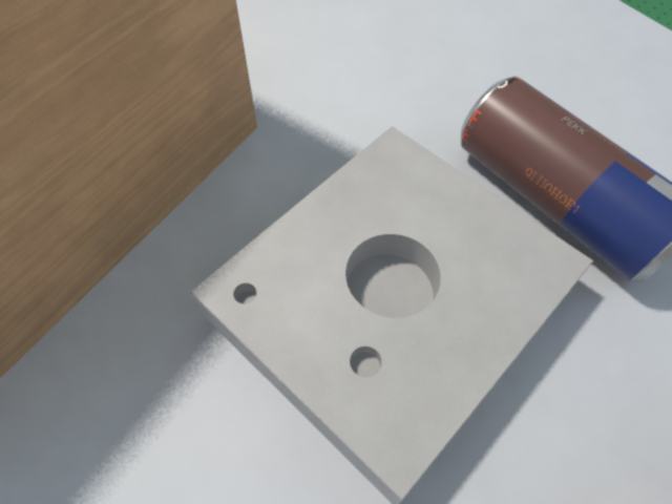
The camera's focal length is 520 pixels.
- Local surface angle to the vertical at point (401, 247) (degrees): 0°
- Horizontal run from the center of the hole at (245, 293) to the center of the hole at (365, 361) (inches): 2.7 in
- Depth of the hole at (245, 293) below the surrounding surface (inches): 0.4 in
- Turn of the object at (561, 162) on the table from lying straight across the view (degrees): 50°
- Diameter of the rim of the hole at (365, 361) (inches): 0.6 in
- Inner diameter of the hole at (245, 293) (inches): 0.5 in
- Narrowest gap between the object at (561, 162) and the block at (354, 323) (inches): 0.5 in
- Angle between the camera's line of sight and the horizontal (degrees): 59°
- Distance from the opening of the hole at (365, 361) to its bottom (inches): 0.3 in
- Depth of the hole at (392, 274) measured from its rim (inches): 0.9 in
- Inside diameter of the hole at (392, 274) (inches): 1.9 in
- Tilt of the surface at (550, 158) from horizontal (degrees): 44°
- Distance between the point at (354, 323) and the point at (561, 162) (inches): 5.7 in
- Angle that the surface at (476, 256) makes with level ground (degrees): 0°
